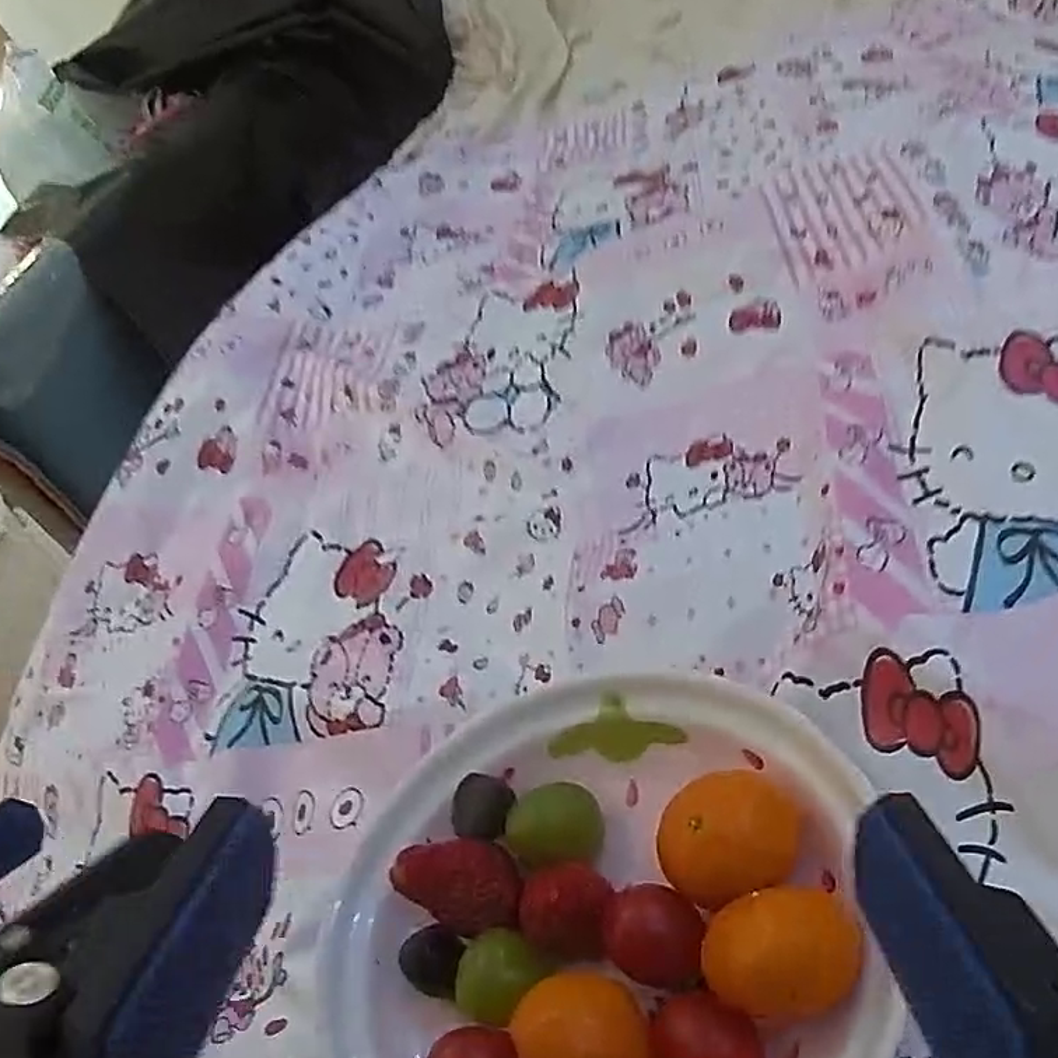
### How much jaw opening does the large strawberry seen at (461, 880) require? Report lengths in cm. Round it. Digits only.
4

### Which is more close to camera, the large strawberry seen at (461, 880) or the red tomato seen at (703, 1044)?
red tomato

